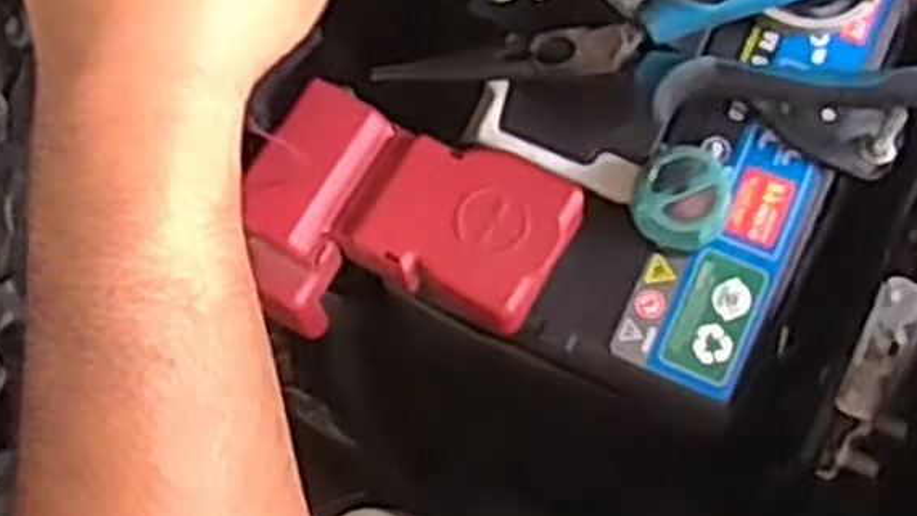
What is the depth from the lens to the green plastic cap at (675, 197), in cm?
40.4
